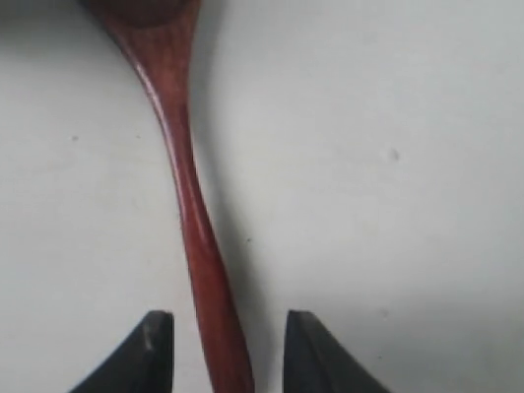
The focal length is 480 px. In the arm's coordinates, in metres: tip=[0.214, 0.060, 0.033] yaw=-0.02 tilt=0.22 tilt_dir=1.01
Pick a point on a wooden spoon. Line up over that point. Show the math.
Wooden spoon: pixel (152, 30)
Going straight down, the gripper lands at: (217, 294)
Offset right in the picture ≈ -0.021 m
Offset up in the picture ≈ 0.083 m
Picture right, in the arm's axes = (cos(yaw), sin(yaw)) = (cos(-0.02), sin(-0.02)) = (1.000, -0.020)
Picture up, in the arm's axes = (-sin(yaw), cos(yaw)) = (0.020, 1.000)
Move = offset right × picture right + offset up × picture up = -0.021 × (1.000, -0.020) + 0.083 × (0.020, 1.000) = (-0.019, 0.083) m
Target = tip + move = (0.214, 0.060) + (-0.019, 0.083) = (0.195, 0.143) m
Length of the move = √((-0.019)² + 0.083²) = 0.085 m
Lined up already (within 0.02 m)? 0.085 ≥ 0.02, so no
